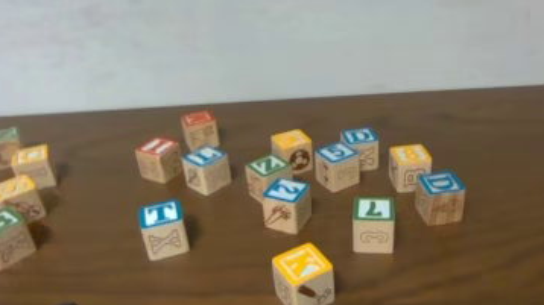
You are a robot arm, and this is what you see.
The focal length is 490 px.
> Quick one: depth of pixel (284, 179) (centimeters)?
Somewhere near 41.9cm.
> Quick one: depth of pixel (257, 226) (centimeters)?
Somewhere near 39.9cm.
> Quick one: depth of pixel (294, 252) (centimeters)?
Somewhere near 32.1cm.
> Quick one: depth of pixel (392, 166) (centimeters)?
Somewhere near 42.1cm.
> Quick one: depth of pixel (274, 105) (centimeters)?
Somewhere near 61.3cm.
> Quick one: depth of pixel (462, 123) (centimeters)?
Somewhere near 52.7cm.
